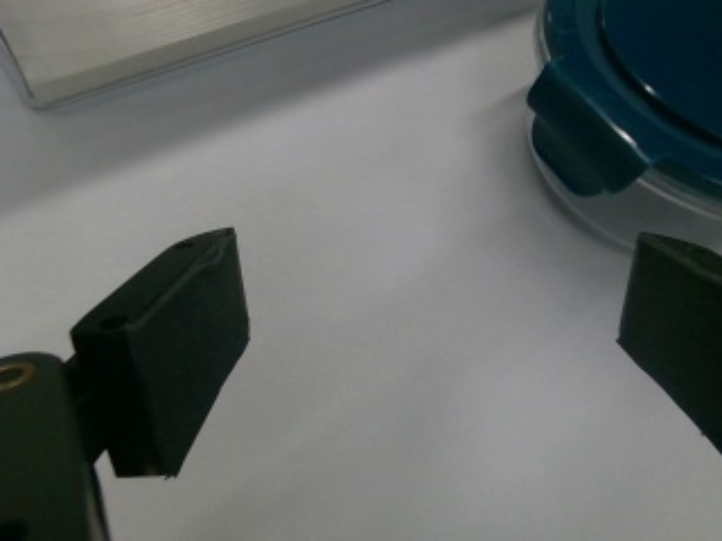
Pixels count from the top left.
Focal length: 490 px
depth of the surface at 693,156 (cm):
14.3
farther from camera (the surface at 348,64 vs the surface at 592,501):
surface at 348,64
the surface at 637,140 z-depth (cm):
14.4
